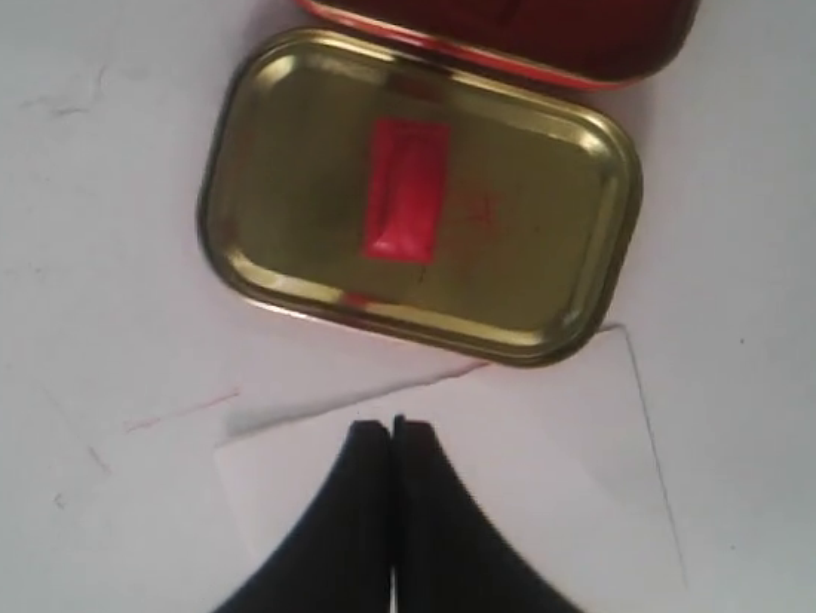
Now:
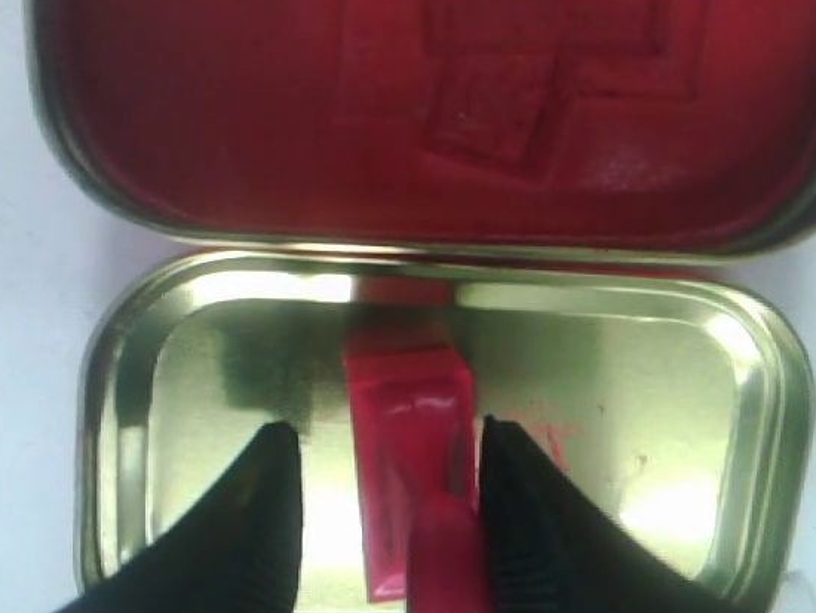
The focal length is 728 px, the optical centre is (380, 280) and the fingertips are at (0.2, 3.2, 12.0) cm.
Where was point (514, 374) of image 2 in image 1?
[472, 156]
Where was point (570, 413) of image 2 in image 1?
[500, 188]
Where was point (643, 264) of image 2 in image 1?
[558, 76]
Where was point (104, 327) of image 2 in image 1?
[244, 66]
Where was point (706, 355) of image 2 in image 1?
[584, 164]
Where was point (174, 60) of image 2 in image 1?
out of view
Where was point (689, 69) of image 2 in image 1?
out of view
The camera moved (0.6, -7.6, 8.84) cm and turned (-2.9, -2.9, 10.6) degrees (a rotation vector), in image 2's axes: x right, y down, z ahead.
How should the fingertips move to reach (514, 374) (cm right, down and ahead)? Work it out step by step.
In image 1: (472, 156)
Lens distortion: small
Corrected for the turn = (472, 156) rotated by (2.9, 2.9, -10.6) degrees = (482, 98)
Parallax in y = 98 - 374 = -276 px
Pixels from centre = 98 - 280 = -182 px
Depth = (focal length * move down - pixels from centre * move ahead) / parallax = (728 * (-7.6) - (-182) * 8.84) / (-276) = (-5532.8 - (-1608.88)) / (-276) = -3923.92 / (-276) = 14.2 cm
Right of the camera = (x - centre x) * depth / focal length = (514 - 380) * 14.2 / 728 = 2.6 cm
Down from the camera = (y - centre y) * depth / focal length = (374 - 280) * 14.2 / 728 = 1.8 cm
From the fingertips = (right, down, depth) - fingertips = (2.6, 1.8, 14.2) - (0.2, 3.2, 12.0) = (2.4, -1.4, 2.2) cm
Would closing now pinch that exact spot? no
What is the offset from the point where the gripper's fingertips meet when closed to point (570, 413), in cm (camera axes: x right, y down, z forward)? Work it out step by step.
In image 1: (500, 188)
Lens distortion: small
Corrected for the turn = (500, 188) rotated by (2.9, 2.9, -10.6) degrees = (516, 125)
Parallax in y = 125 - 413 = -288 px
Pixels from centre = 125 - 280 = -155 px
Depth = (focal length * move down - pixels from centre * move ahead) / parallax = (728 * (-7.6) - (-155) * 8.84) / (-288) = (-5532.8 - (-1370.2)) / (-288) = -4162.6 / (-288) = 14.5 cm
Right of the camera = (x - centre x) * depth / focal length = (570 - 380) * 14.5 / 728 = 3.8 cm
Down from the camera = (y - centre y) * depth / focal length = (413 - 280) * 14.5 / 728 = 2.6 cm
From the fingertips = (right, down, depth) - fingertips = (3.8, 2.6, 14.5) - (0.2, 3.2, 12.0) = (3.6, -0.6, 2.5) cm
Would closing now pinch that exact spot? no
